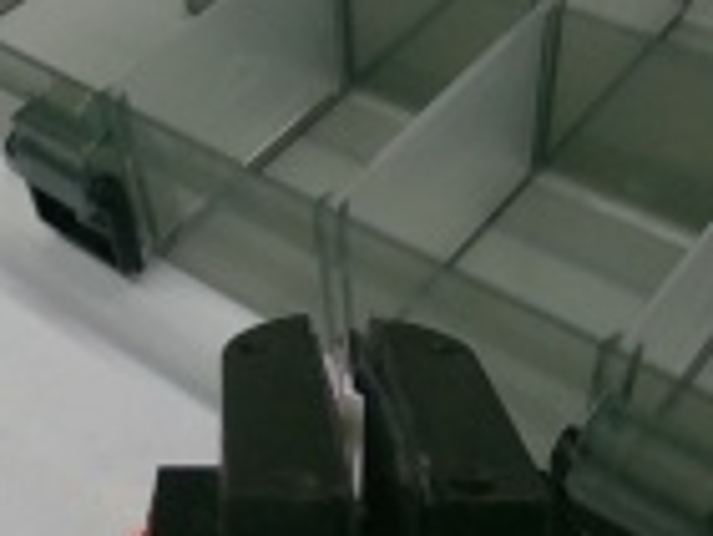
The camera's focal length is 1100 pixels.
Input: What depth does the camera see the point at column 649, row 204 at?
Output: ~8.6in.
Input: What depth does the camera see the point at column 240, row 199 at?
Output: ~7.0in.
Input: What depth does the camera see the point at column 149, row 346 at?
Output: ~8.1in.
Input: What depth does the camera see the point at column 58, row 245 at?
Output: ~8.8in.
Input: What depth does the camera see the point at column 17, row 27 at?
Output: ~8.7in.
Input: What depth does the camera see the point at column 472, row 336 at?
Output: ~6.5in.
